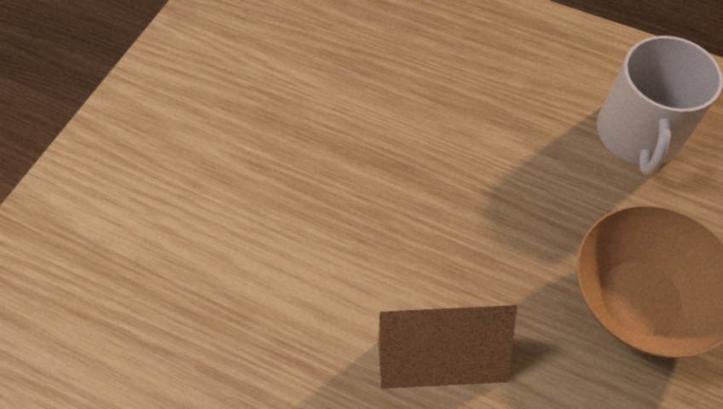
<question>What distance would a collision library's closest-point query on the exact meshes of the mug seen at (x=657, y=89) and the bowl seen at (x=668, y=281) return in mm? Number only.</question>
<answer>38</answer>
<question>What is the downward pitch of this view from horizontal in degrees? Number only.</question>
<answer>61</answer>
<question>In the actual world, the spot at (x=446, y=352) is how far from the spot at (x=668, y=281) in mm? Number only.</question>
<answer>221</answer>
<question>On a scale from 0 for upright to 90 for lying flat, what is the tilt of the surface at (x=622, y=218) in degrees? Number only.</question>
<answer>24</answer>
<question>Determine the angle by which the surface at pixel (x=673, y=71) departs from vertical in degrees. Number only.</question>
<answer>0</answer>
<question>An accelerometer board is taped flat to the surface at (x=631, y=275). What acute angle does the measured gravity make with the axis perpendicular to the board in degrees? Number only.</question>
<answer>0</answer>
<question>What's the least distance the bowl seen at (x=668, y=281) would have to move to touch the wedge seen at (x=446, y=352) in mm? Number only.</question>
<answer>63</answer>
